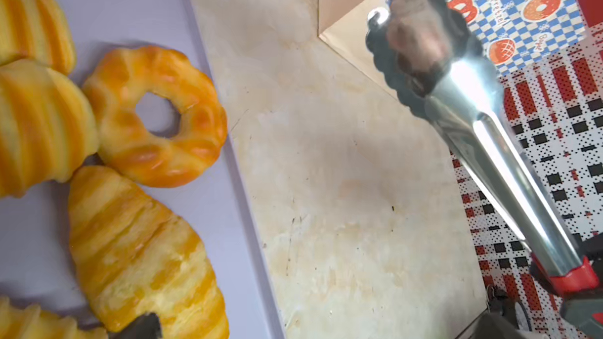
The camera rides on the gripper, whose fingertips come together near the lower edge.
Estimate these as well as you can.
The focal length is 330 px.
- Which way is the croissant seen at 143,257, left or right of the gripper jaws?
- It's left for the croissant seen at 143,257.
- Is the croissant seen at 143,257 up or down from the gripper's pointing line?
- Go down.
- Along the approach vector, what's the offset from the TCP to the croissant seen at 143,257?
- 8.4 cm.
